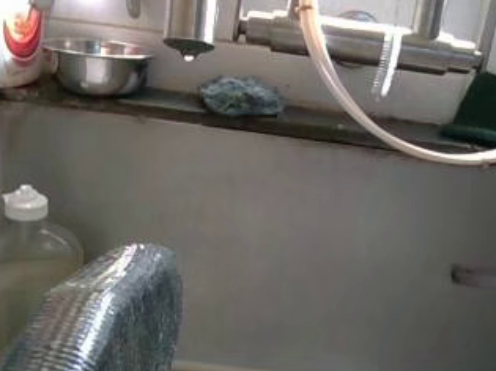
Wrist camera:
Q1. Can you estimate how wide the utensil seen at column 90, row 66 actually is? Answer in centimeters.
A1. 7.0 centimeters

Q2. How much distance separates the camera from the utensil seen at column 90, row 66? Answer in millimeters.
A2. 471 millimeters

